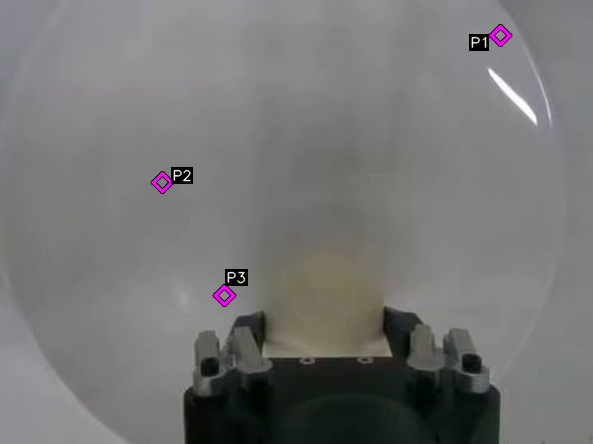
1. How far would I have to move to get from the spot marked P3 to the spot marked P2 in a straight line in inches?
2.9 inches
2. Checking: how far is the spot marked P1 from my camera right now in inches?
8.9 inches
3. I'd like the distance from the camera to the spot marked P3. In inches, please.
9.2 inches
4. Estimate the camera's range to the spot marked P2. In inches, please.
8.7 inches
